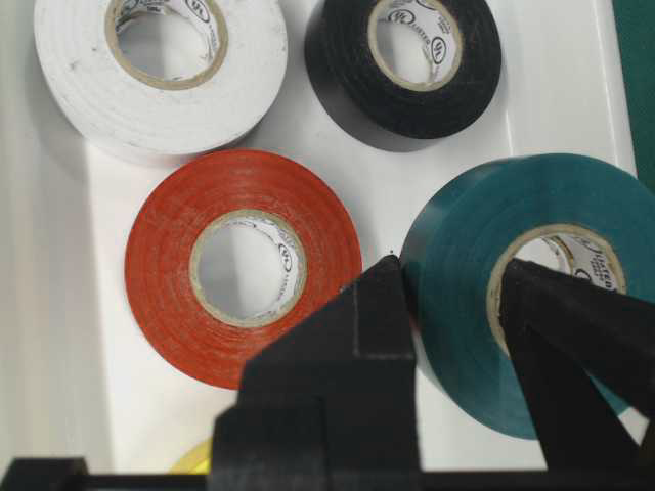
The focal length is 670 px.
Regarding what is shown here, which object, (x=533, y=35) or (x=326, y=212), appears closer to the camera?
(x=326, y=212)

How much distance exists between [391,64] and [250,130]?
0.211 feet

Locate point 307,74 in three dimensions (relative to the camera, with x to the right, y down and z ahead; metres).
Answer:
(-0.006, -0.066, 0.242)

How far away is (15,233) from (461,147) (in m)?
0.163

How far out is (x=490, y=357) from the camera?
0.156 meters

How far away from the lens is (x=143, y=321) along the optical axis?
0.650 feet

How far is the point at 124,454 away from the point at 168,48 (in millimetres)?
132

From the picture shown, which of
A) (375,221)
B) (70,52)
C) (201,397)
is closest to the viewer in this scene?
(70,52)

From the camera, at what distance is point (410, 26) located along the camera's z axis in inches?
9.67

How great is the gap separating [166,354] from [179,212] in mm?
43

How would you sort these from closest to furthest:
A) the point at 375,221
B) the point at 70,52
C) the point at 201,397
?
the point at 70,52
the point at 201,397
the point at 375,221

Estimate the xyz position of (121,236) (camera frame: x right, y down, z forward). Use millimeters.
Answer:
(-66, -6, 217)

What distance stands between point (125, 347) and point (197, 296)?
0.107 ft

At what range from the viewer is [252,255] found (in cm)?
21.9

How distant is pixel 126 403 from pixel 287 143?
10.4cm

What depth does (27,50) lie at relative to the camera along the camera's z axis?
21.0 centimetres

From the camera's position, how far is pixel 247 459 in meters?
0.073

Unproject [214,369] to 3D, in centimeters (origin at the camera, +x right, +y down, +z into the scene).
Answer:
(-3.3, 3.5, 20.4)

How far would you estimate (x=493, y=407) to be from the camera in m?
0.156

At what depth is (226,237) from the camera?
21.8 cm

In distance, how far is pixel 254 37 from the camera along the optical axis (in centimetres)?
22.3

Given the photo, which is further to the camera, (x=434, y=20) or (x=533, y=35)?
(x=533, y=35)

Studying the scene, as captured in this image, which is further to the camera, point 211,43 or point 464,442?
point 464,442
